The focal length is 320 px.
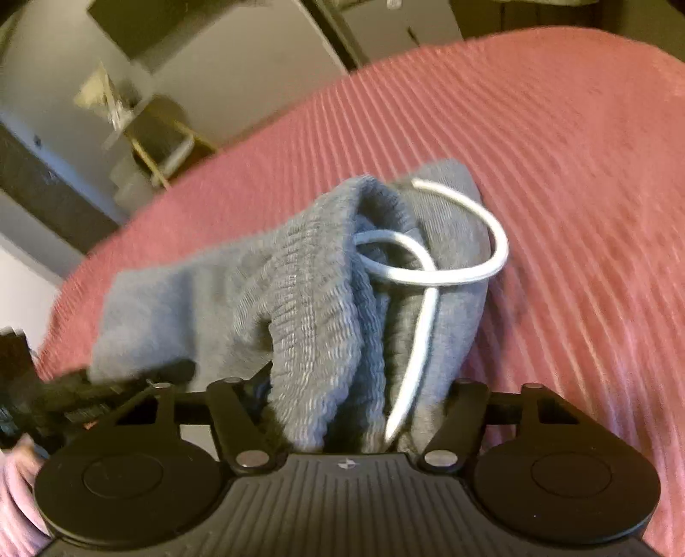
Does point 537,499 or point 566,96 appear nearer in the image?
point 537,499

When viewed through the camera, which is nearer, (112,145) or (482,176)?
(482,176)

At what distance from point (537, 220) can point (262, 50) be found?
1.727m

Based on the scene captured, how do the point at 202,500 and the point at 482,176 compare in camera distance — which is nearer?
the point at 202,500

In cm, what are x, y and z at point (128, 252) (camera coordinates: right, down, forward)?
(-40.9, -7.8, 50.5)

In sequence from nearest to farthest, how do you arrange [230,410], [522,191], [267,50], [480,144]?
1. [230,410]
2. [522,191]
3. [480,144]
4. [267,50]

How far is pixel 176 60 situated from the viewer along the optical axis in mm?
1244

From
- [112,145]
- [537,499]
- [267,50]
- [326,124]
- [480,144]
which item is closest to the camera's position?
[537,499]

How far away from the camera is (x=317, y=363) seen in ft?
0.306

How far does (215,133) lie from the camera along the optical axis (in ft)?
5.541

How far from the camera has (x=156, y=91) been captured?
4.531ft

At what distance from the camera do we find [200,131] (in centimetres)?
166.7

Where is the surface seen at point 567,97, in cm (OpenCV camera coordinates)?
(22.8, -20.0, 22.0)

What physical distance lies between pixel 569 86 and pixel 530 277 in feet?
0.833

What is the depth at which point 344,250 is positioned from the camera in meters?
0.102

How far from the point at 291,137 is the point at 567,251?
0.358 meters

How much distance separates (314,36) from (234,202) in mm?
1435

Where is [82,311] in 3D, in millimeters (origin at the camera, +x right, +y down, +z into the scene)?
(-564, 38, 520)

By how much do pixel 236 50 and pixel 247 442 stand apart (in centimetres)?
186.7

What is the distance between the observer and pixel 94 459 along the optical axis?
4.4 centimetres

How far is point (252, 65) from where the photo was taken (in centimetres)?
134.6

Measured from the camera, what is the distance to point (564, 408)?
0.228 feet

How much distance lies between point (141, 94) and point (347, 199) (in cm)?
211.5
